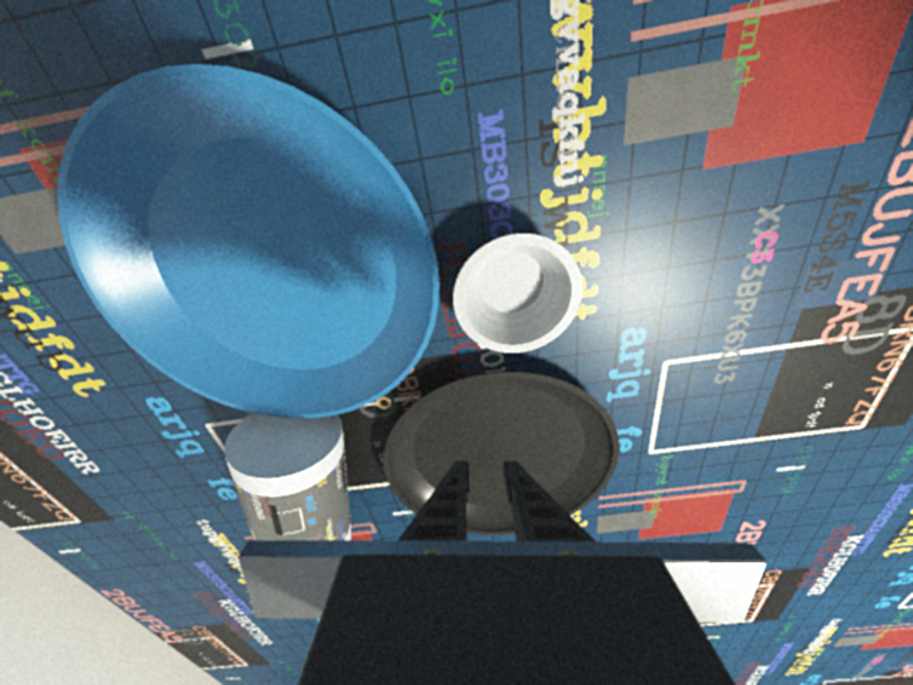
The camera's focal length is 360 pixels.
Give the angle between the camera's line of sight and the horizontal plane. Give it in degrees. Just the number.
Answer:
59
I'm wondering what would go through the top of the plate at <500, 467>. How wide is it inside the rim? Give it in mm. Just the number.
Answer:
162
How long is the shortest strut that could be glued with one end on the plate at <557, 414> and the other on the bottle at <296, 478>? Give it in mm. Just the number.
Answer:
26
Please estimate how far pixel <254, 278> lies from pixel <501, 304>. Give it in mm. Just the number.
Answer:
139
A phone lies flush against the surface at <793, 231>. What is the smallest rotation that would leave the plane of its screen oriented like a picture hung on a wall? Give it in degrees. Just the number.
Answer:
90
